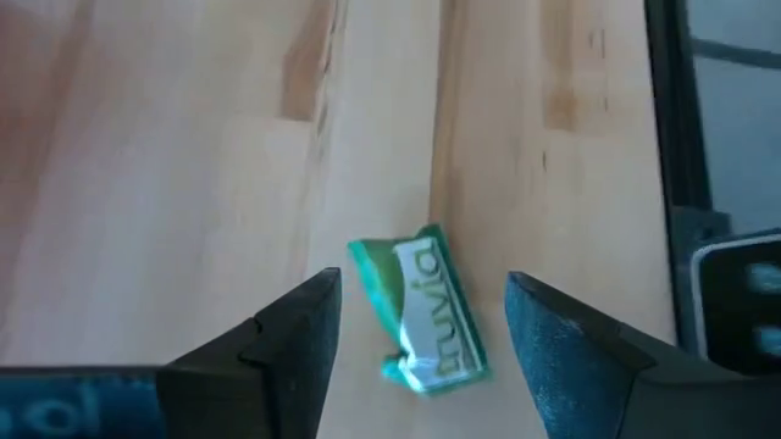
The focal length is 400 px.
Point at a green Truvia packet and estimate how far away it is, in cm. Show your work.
Location: (405, 266)
Opposite edges: (399, 239), (441, 390)
Apparent span = √((441 - 399)² + (390 - 239)²) = 157 px
Physical span ≈ 4.8 cm
Depth = focal length × physical span / apparent span = 400 × 4.8 / 157 = 12.2 cm
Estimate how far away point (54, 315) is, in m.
0.114
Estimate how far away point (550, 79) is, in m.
0.160
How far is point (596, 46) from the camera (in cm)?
16.8
